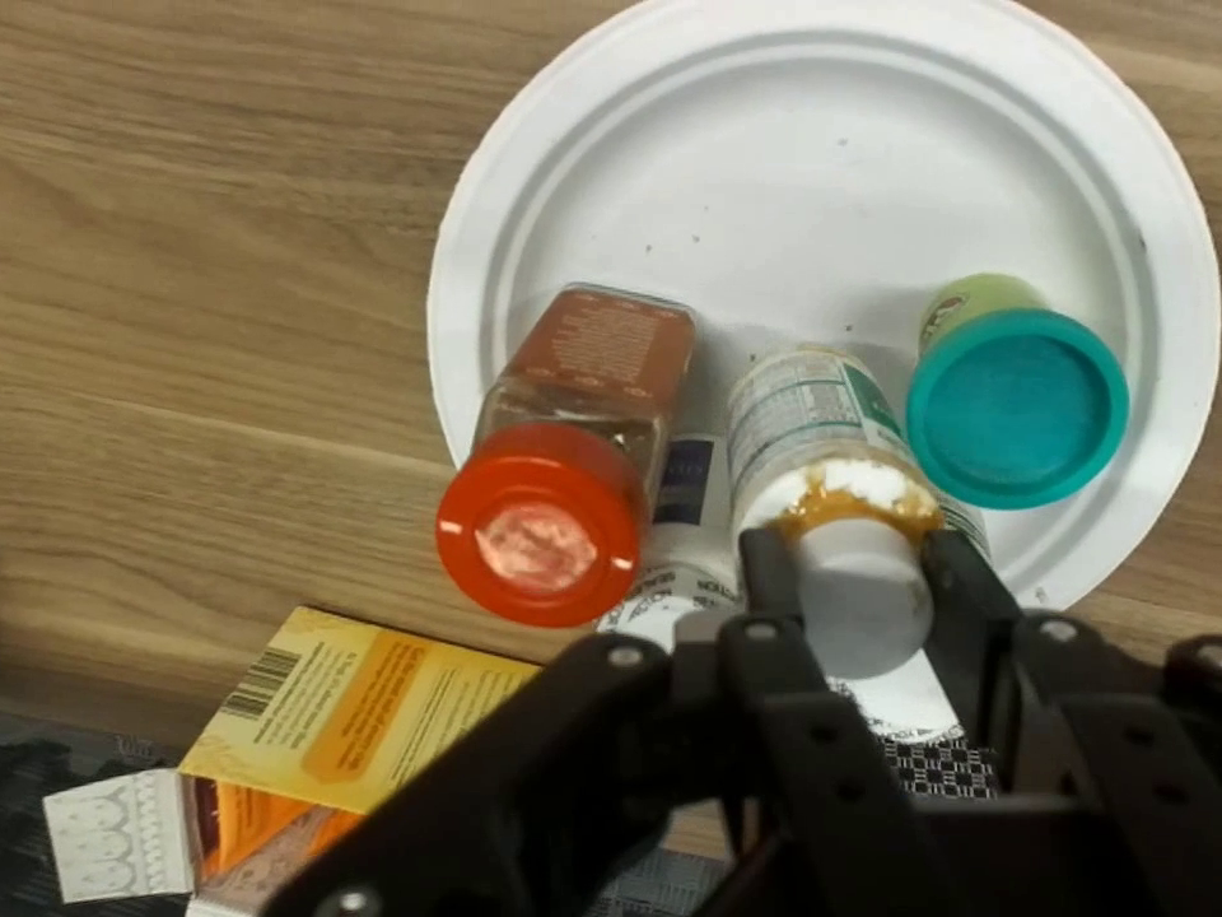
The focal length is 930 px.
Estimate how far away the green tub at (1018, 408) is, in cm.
21.7
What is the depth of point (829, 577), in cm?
15.9
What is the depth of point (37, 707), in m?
0.408
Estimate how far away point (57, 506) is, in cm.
35.0
